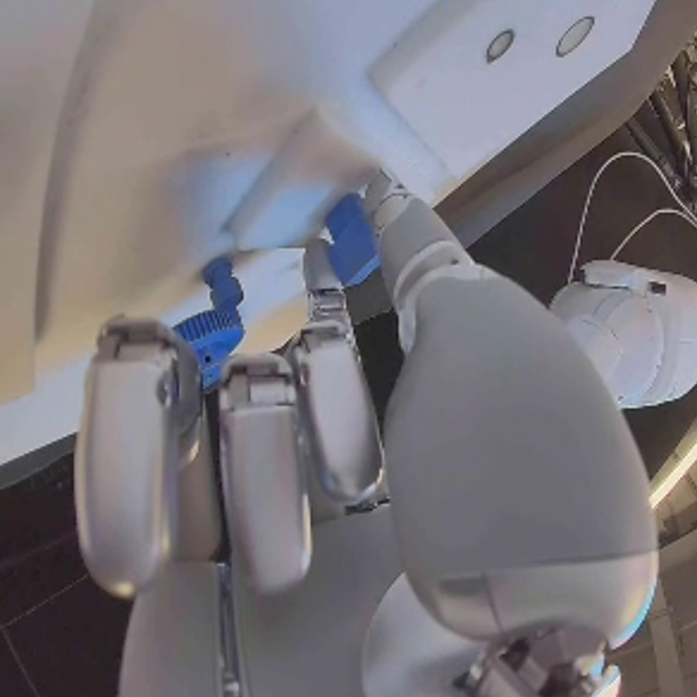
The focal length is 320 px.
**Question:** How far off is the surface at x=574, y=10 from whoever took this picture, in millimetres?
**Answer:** 73 mm.

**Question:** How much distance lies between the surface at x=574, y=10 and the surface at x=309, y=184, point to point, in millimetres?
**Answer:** 115 mm.

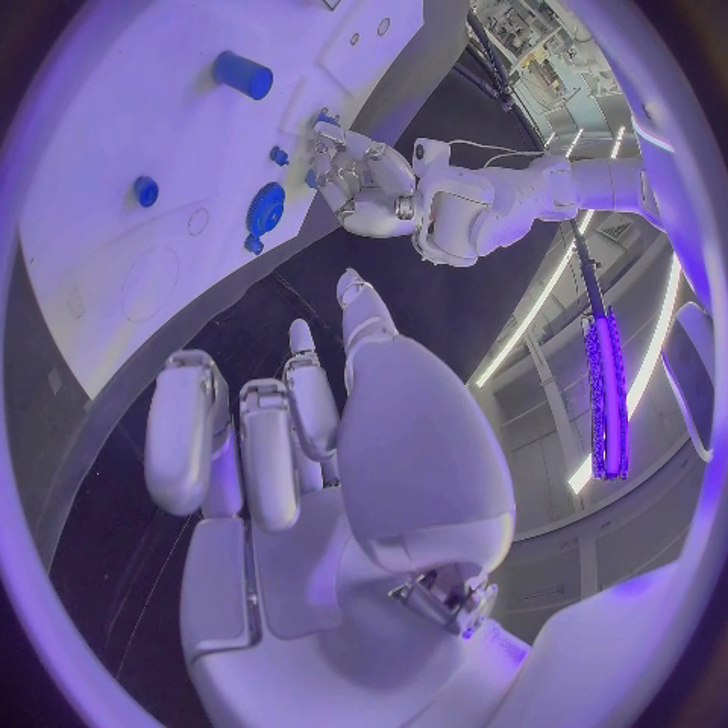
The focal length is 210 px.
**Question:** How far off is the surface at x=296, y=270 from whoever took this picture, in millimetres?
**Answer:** 861 mm.

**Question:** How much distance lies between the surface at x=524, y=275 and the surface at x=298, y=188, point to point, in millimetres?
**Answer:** 1412 mm.

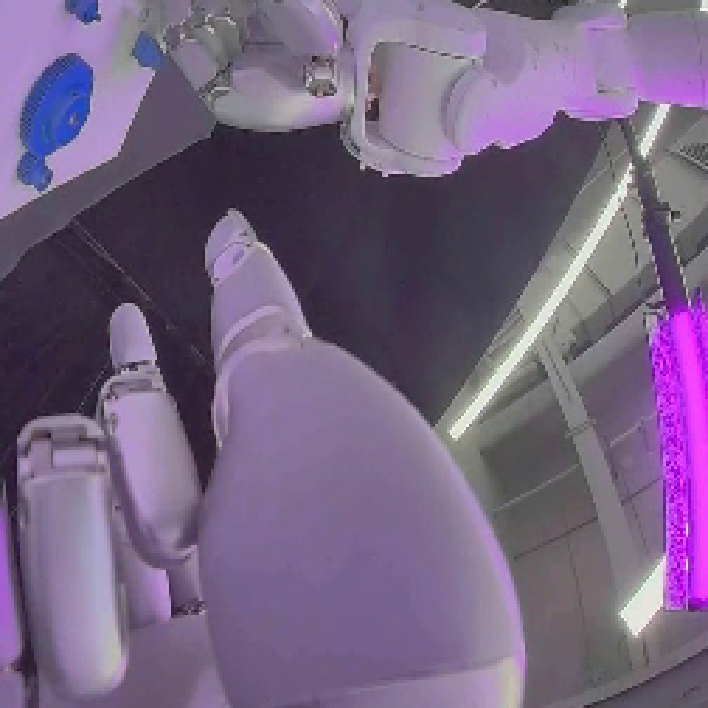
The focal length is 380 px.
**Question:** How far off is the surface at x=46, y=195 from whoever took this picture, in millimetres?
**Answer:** 236 mm.

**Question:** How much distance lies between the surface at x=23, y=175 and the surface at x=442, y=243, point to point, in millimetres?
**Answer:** 1167 mm.

